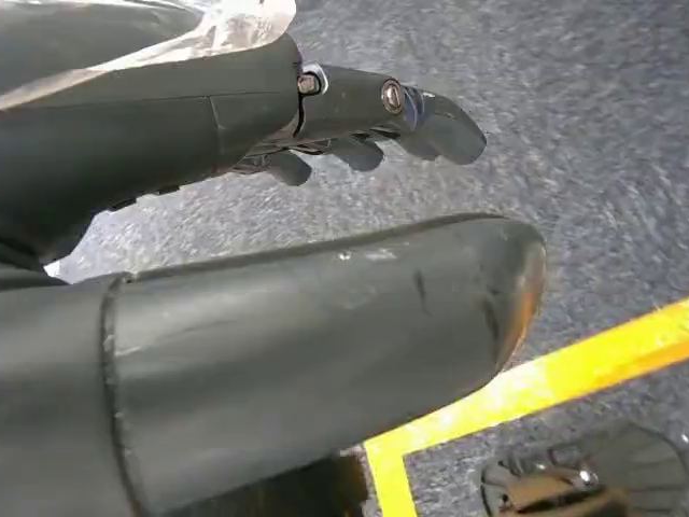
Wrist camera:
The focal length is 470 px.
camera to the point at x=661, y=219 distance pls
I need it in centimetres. 55.1 centimeters.
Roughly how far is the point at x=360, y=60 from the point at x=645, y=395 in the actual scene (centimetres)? 78.0 centimeters.
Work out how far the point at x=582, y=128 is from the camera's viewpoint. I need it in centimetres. 64.2 centimeters.
